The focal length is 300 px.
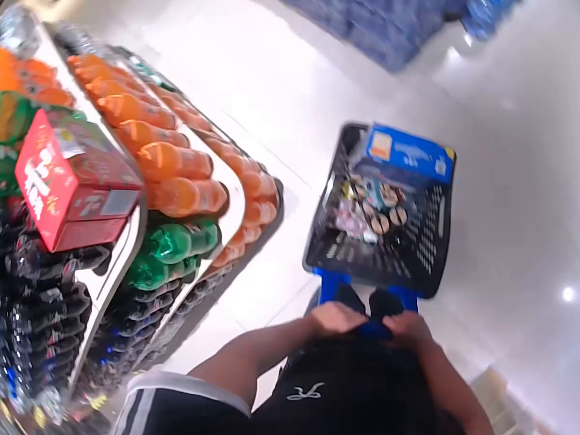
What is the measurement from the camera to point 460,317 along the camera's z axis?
1229mm

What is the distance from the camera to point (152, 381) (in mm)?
203

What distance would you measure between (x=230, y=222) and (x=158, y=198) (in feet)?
1.012

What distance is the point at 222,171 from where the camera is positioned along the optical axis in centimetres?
92.6

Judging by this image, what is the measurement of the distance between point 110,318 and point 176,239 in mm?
418

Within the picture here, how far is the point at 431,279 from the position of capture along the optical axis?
2.465 feet

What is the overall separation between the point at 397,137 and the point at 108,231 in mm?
759

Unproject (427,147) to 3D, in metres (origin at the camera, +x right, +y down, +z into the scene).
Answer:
(0.392, -0.199, 0.763)

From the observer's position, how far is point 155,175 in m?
0.639

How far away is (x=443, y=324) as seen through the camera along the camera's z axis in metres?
1.205

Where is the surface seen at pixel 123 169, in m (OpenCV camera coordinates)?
(-0.325, -0.090, 0.503)

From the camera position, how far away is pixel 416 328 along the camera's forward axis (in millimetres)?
506

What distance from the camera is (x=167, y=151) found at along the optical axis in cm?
67.6

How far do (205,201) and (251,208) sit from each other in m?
0.325

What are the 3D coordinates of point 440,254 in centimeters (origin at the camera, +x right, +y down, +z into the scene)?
(41.8, 10.7, 74.4)

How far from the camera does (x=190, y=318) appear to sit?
1.426 meters

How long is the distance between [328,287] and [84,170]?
0.601 metres
